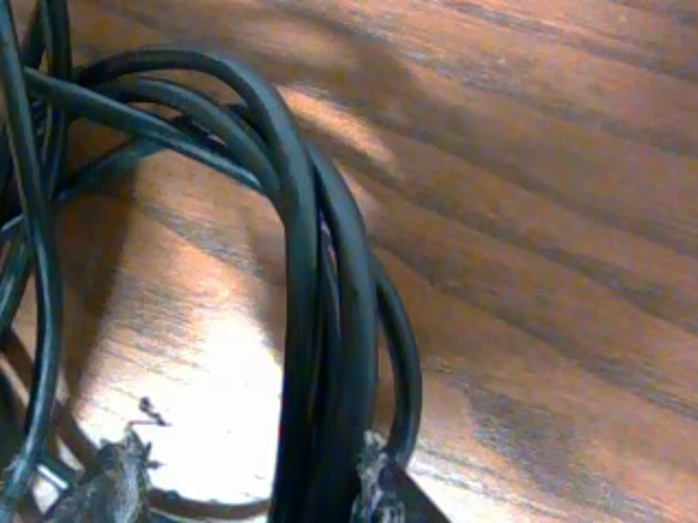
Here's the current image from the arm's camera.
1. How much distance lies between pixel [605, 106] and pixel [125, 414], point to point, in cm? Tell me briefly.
Roughly 10.6cm.
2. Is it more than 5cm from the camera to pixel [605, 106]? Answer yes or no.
Yes
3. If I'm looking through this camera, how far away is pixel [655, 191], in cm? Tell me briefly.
The camera is 13.2cm from pixel [655, 191].
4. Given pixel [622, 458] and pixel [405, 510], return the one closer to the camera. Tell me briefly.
Pixel [405, 510], I think.
